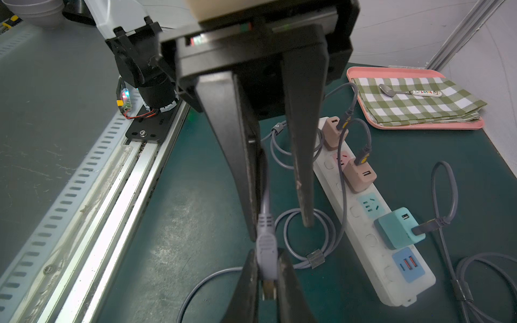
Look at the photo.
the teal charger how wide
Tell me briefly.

0.050 m or so.

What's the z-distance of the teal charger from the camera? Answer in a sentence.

The camera is 0.247 m from the teal charger.

